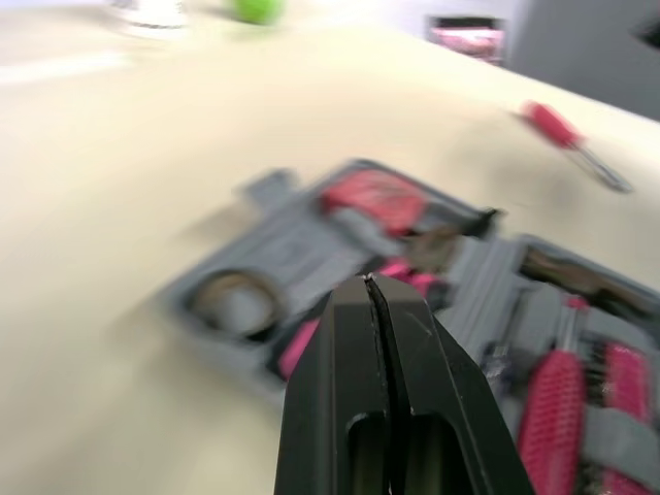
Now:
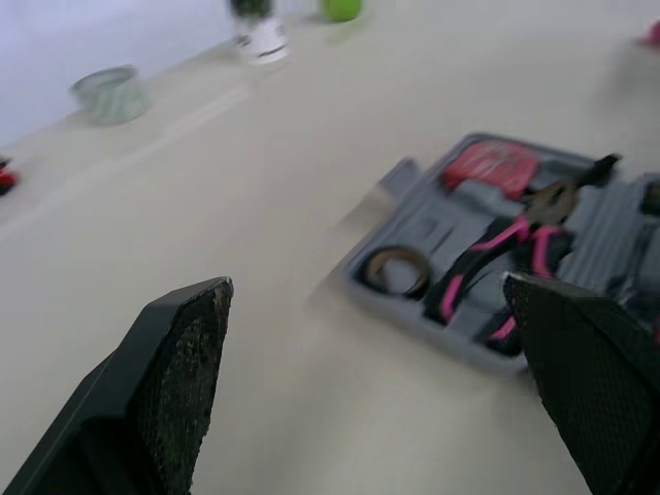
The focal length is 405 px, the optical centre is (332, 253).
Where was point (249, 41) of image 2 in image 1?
[134, 7]
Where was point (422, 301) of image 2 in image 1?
[266, 347]
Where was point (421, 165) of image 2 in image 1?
[298, 181]
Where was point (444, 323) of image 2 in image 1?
[285, 381]
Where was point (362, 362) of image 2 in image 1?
[163, 428]
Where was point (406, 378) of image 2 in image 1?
[221, 458]
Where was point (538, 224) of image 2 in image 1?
[417, 269]
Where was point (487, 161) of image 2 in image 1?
[373, 191]
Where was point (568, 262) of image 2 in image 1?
[444, 318]
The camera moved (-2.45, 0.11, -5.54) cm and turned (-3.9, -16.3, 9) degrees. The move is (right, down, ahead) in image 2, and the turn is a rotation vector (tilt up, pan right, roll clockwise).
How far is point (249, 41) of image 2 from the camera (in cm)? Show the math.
In image 1: (134, 7)
Lens distortion: too large to triangulate
Depth by eye: about 55.6 cm
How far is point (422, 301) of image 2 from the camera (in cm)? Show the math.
In image 1: (266, 347)
Lens distortion: small
With the camera's turn undone = (266, 347) rotated by (3.9, 16.3, -9) degrees = (395, 318)
Shift in x = 395 - 422 = -27 px
Pixels from centre = 395 - 332 = 63 px
Depth = (focal length * move right - pixels from centre * move ahead) / shift = (405 * (-2.45) - 63 * (-5.54)) / (-27) = (-992.25 - (-349.02)) / (-27) = -643.23 / (-27) = 23.8 cm
